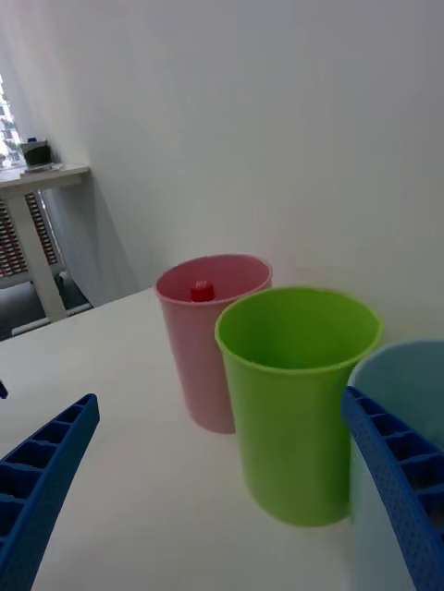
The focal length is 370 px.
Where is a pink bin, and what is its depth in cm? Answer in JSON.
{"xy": [199, 364], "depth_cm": 48.4}
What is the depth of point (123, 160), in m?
1.142
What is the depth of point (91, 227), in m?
1.848
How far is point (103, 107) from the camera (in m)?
1.140
